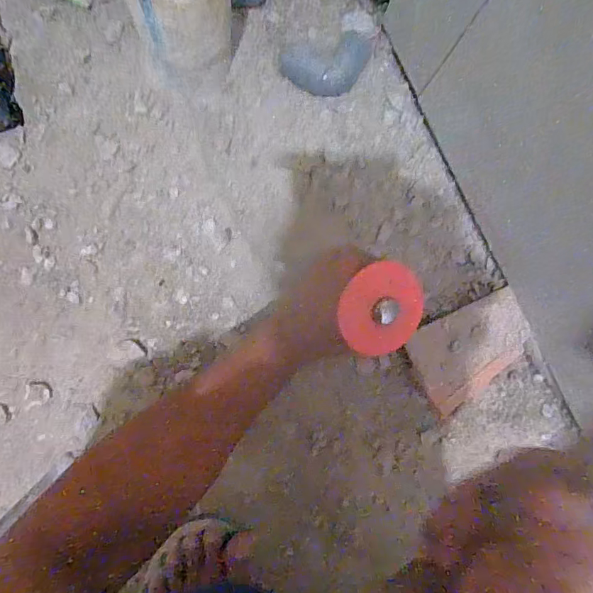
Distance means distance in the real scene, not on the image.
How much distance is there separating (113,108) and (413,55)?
0.339m

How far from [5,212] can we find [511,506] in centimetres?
63.8

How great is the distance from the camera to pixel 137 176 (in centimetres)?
47.8

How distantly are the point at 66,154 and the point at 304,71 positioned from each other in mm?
282

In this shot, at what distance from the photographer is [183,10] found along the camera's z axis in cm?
36.2

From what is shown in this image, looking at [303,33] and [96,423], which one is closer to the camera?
[96,423]

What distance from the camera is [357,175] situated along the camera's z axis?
1.638 feet

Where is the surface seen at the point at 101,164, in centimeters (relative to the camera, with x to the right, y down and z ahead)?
(-21.6, -14.7, 47.8)

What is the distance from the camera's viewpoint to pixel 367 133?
50.8 cm

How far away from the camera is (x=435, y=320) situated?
0.482m

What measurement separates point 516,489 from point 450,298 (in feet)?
0.734

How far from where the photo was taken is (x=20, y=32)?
19.10 inches

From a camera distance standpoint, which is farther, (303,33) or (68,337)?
(303,33)

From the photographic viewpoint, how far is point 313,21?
20.29 inches

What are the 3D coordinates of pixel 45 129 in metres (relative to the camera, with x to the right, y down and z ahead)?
(-0.278, -0.185, 0.477)

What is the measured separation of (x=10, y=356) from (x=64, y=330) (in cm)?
5.9

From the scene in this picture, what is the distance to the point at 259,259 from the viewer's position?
490 mm

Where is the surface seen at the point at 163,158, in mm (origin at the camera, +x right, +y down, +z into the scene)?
(-148, -154, 480)

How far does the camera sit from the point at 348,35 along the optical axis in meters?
0.492

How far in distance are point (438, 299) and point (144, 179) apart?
356 millimetres
